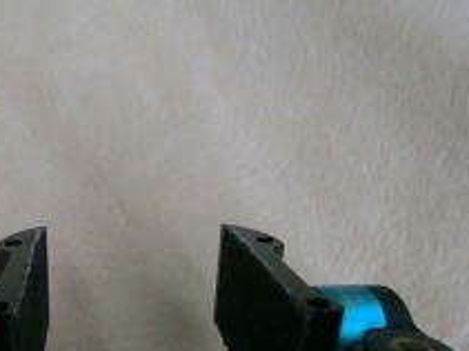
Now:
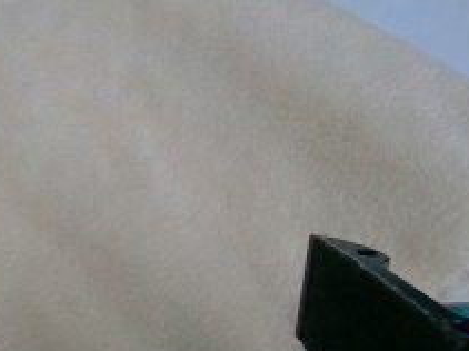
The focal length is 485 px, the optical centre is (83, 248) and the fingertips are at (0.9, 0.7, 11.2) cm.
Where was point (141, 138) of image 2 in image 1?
[198, 72]
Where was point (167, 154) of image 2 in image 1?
[229, 92]
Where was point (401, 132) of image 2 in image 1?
out of view
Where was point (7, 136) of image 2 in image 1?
[39, 58]
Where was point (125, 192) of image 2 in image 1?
[176, 133]
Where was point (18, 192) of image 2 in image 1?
[50, 123]
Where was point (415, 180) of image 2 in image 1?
out of view
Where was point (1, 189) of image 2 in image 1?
[29, 119]
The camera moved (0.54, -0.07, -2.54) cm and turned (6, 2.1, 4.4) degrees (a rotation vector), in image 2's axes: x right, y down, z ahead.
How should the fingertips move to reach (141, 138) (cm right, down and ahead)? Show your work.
Match in image 1: (198, 72)
Lens distortion: small
Corrected for the turn = (198, 72) rotated by (-6, -2.1, -4.4) degrees = (165, 121)
Shift in x = 165 - 141 = 24 px
Pixels from centre = 165 - 83 = 82 px
Depth = (focal length * move right - pixels from centre * move ahead) / shift = (485 * 0.54 - 82 * (-2.54)) / 24 = (261.9 - (-208.28)) / 24 = 470.18 / 24 = 19.6 cm
Right of the camera = (x - centre x) * depth / focal length = (141 - 83) * 19.6 / 485 = 2.3 cm
Down from the camera = (y - centre y) * depth / focal length = (138 - 248) * 19.6 / 485 = -4.4 cm
From the fingertips = (right, down, depth) - fingertips = (2.3, -4.4, 19.6) - (0.9, 0.7, 11.2) = (1.4, -5.1, 8.4) cm
Between the fingers? no
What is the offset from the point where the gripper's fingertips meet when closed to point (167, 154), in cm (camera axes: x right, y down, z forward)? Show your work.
Match in image 1: (229, 92)
Lens distortion: small
Corrected for the turn = (229, 92) rotated by (-6, -2.1, -4.4) degrees = (196, 138)
Shift in x = 196 - 167 = 29 px
Pixels from centre = 196 - 83 = 113 px
Depth = (focal length * move right - pixels from centre * move ahead) / shift = (485 * 0.54 - 113 * (-2.54)) / 29 = (261.9 - (-287.02)) / 29 = 548.92 / 29 = 18.9 cm
Right of the camera = (x - centre x) * depth / focal length = (167 - 83) * 18.9 / 485 = 3.3 cm
Down from the camera = (y - centre y) * depth / focal length = (154 - 248) * 18.9 / 485 = -3.7 cm
From the fingertips = (right, down, depth) - fingertips = (3.3, -3.7, 18.9) - (0.9, 0.7, 11.2) = (2.4, -4.4, 7.7) cm
Between the fingers? no
